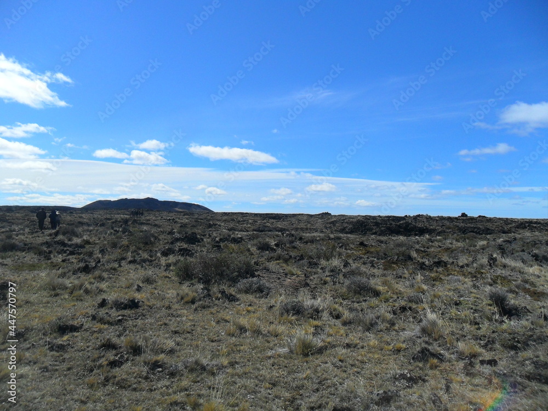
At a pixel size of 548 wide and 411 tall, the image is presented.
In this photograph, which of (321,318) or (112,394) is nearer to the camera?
(112,394)

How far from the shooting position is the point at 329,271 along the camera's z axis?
14258 millimetres

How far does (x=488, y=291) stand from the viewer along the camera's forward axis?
9039 mm

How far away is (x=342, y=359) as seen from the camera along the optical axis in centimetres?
591

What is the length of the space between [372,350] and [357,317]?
1709mm

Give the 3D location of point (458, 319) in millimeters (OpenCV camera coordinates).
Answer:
(4156, 2563, 7637)

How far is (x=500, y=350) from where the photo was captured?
232 inches

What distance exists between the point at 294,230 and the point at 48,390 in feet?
106

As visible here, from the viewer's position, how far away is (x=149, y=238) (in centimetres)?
2208

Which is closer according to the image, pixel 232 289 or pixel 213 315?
pixel 213 315

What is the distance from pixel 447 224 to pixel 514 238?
9.82 meters

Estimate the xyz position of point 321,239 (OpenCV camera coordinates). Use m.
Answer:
(3.73, 2.70, 26.67)

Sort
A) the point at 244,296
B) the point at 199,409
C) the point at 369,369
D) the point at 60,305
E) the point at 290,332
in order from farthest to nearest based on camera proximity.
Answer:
the point at 244,296 → the point at 60,305 → the point at 290,332 → the point at 369,369 → the point at 199,409

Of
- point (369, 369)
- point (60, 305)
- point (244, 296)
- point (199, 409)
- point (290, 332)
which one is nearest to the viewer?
point (199, 409)

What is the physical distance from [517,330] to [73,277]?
40.6 feet

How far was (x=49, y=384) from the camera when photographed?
4.67m

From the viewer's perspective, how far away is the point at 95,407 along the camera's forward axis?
423cm

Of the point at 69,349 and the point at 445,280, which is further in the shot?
the point at 445,280

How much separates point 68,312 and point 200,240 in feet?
50.8

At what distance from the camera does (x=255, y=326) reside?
725 cm

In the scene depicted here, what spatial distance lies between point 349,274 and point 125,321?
8526 millimetres

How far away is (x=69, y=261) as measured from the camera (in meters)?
14.7

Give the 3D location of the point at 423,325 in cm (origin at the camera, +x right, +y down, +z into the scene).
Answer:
(306, 245, 693)
